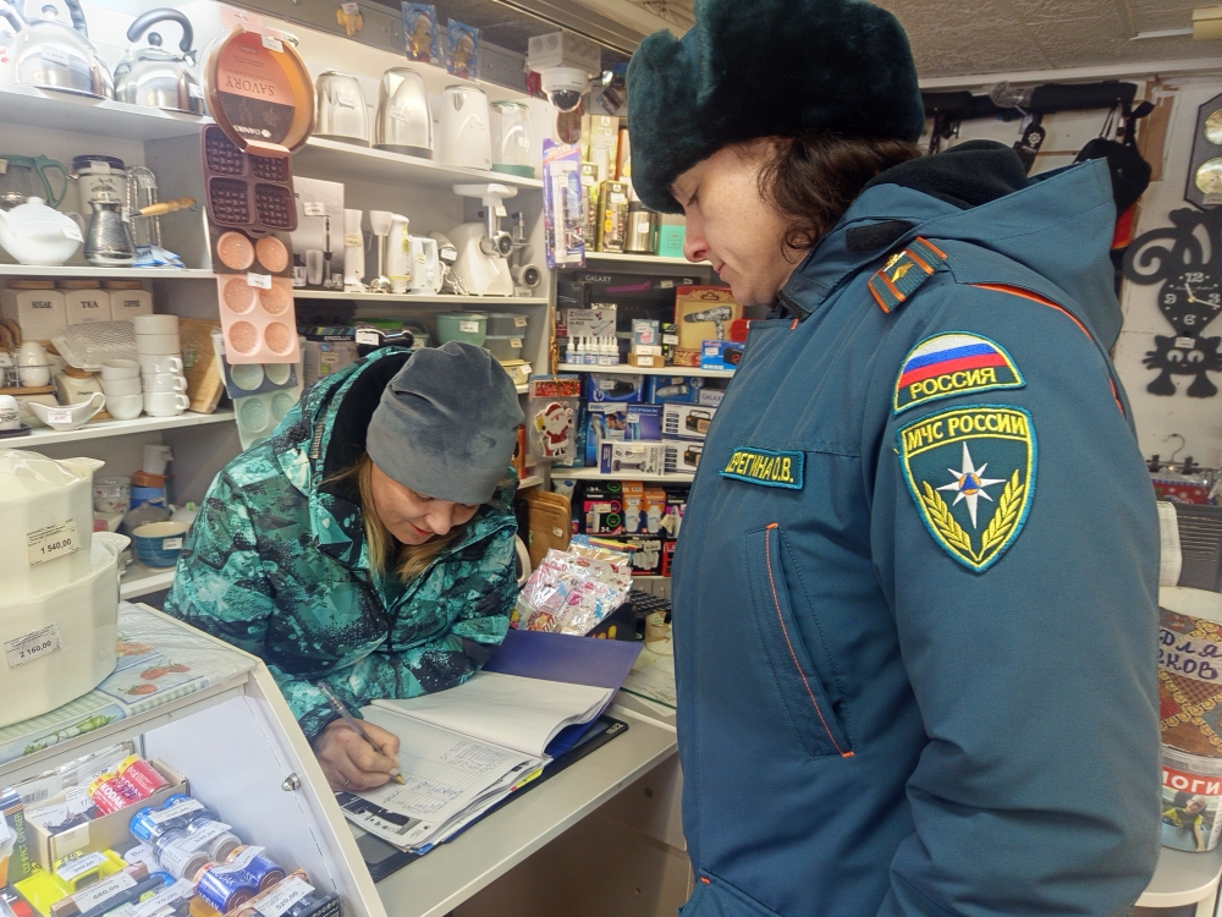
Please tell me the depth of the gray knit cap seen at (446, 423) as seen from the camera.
About 4.4 feet
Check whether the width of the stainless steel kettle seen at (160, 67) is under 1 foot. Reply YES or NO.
YES
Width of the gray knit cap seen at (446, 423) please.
About 0.7 feet
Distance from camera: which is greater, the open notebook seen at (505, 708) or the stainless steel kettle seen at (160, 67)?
The stainless steel kettle
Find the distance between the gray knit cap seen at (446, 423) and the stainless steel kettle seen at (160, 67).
About 3.5 feet
